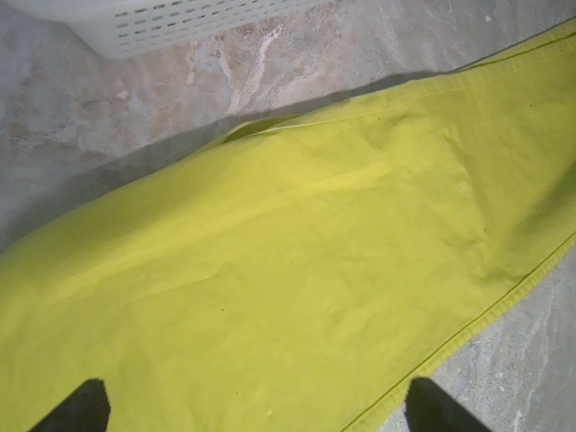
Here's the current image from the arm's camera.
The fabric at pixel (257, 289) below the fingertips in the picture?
no
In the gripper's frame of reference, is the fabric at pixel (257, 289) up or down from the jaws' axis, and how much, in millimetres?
down by 70
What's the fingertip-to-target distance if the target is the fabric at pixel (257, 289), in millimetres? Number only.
147
